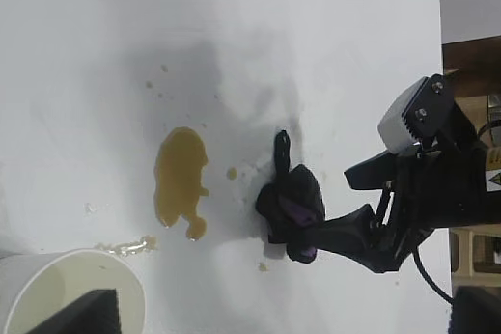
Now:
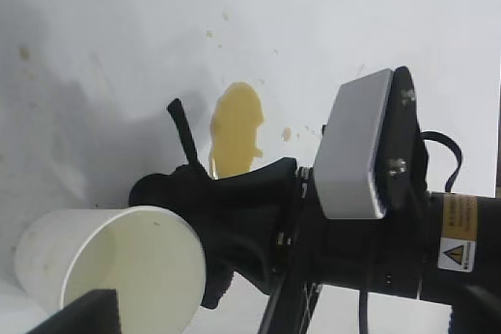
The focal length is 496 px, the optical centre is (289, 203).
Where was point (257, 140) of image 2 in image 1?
[201, 180]
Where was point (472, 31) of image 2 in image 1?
[406, 68]
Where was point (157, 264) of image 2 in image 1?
hidden
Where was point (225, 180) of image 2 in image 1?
moved
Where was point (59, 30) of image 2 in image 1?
[4, 91]
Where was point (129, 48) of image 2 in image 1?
[73, 103]
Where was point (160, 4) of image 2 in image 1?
[101, 62]
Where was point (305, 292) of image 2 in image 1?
moved
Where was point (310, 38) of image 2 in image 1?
[248, 83]
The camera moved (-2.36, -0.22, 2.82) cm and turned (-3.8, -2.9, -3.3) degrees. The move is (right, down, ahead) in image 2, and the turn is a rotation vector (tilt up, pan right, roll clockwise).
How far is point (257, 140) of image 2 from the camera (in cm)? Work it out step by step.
Match in image 1: (201, 180)
Lens distortion: small
Without the rotation = (201, 180) rotated by (3.8, 2.9, 3.3) degrees = (229, 143)
Parallax in x = 229 - 257 = -28 px
Pixels from centre = 229 - 289 = -60 px
Depth = (focal length * move right - pixels from centre * move ahead) / parallax = (496 * (-2.36) - (-60) * 2.82) / (-28) = (-1170.56 - (-169.2)) / (-28) = -1001.36 / (-28) = 35.8 cm
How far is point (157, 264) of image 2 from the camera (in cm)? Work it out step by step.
Match in image 1: hidden, so can't triangulate
Depth by eye: about 25.4 cm
